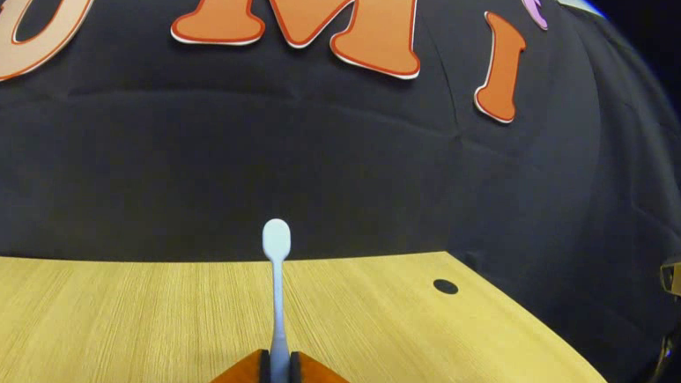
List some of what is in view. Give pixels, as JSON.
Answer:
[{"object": "toothbrush", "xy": [277, 281]}]

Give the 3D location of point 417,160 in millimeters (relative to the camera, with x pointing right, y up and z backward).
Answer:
(152, 71, -539)

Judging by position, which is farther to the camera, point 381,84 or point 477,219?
point 477,219

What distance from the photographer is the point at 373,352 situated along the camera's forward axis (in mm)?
302

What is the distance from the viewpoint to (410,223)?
60.0 cm

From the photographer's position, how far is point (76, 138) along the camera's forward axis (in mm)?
262

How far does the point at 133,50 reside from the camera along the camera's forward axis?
0.871 ft

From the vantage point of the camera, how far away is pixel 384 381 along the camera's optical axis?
0.253 meters

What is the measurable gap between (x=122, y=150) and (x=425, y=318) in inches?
21.37

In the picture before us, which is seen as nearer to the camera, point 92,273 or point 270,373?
point 270,373

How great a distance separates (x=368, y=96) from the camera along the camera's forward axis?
44.6cm

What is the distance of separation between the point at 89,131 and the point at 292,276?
42.2 centimetres

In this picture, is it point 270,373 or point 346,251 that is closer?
point 270,373

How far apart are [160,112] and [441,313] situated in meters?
0.558

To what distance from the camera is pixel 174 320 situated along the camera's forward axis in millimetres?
279

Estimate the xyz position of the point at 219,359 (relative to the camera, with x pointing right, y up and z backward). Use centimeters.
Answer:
(-12.7, -21.2, -24.0)

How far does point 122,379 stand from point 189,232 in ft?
0.914

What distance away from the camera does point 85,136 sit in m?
0.269
